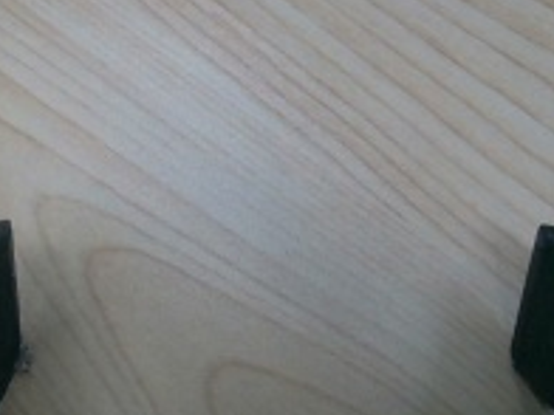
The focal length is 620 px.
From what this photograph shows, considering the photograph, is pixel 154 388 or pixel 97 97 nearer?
pixel 154 388

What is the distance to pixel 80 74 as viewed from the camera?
0.409ft

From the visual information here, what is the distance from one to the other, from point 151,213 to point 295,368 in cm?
3.8

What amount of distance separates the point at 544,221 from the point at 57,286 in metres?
0.087

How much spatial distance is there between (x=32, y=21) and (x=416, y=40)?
83 millimetres

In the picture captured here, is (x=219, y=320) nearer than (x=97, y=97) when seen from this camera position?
Yes

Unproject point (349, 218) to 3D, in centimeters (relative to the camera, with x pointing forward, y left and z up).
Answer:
(11.3, -1.3, -0.2)

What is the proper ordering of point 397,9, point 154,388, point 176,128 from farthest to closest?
point 397,9, point 176,128, point 154,388

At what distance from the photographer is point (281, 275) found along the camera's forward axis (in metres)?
0.106

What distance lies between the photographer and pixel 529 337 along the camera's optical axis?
3.73 inches

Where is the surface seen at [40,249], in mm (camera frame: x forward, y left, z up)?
(104, 42, -7)

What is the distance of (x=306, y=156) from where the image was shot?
0.391 ft

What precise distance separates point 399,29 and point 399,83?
0.050 ft

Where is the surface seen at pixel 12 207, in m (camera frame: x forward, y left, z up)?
(0.108, 0.048, 0.000)

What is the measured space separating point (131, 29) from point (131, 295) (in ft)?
0.203

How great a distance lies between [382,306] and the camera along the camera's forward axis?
0.105 meters

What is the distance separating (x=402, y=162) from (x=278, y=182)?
0.080 feet

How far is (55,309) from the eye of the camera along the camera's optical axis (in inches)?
3.90

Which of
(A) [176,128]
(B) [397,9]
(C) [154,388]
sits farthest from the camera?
(B) [397,9]

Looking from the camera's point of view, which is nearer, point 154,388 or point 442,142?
point 154,388

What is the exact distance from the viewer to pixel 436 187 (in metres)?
0.119

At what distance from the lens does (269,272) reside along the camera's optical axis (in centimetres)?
10.6

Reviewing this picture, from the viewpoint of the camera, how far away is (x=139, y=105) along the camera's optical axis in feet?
0.400
